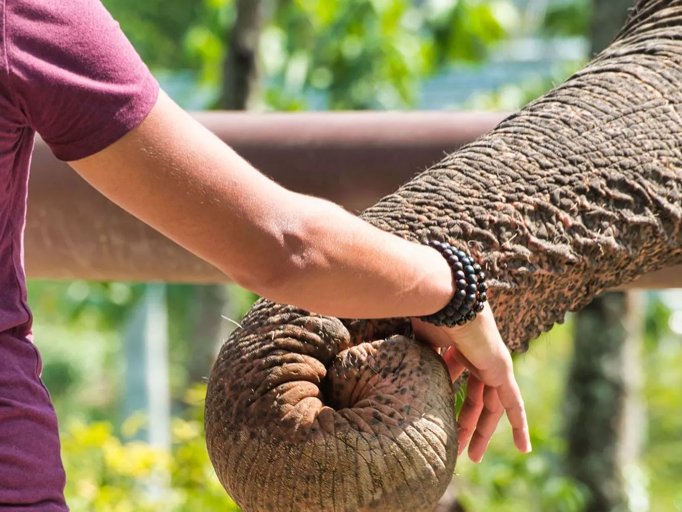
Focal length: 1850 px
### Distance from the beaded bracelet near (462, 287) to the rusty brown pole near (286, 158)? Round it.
0.7 meters

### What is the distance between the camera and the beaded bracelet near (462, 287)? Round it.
1.7 meters

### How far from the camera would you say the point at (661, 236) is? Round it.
1.9 meters

